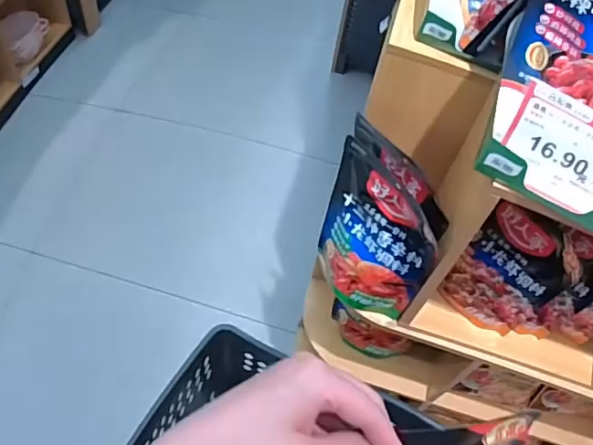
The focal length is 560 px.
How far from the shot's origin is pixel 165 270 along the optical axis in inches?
66.22

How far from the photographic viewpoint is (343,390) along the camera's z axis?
27.1cm

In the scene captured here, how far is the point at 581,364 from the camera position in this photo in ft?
2.727

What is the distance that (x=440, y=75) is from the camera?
0.687 m

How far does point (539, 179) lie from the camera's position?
0.506m

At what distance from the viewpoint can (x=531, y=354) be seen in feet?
2.768

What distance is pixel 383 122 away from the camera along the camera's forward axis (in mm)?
774

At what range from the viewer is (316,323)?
117.5cm
